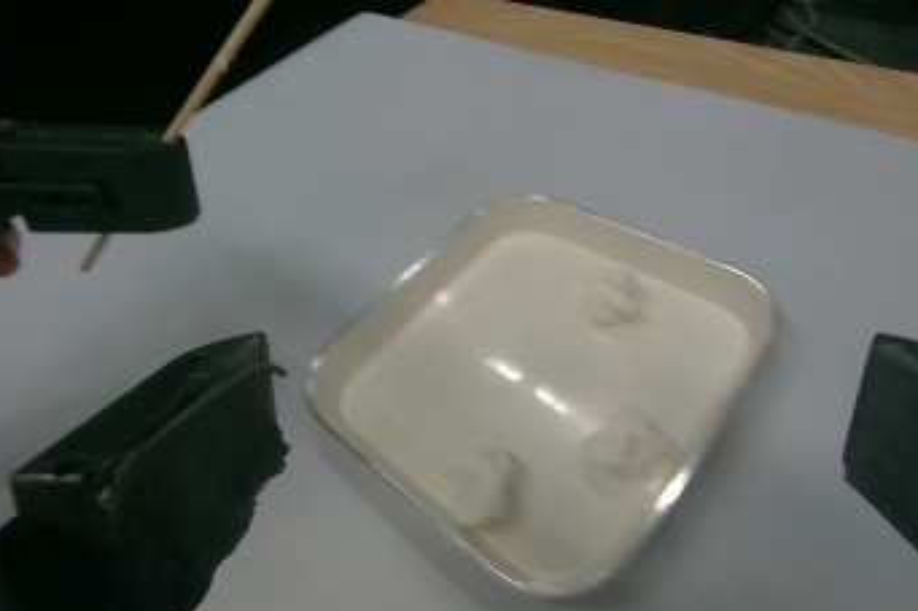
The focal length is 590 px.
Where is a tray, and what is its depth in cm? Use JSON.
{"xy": [375, 335], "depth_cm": 26.3}
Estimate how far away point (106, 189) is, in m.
0.143
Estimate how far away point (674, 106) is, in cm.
34.8
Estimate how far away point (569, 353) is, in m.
0.245
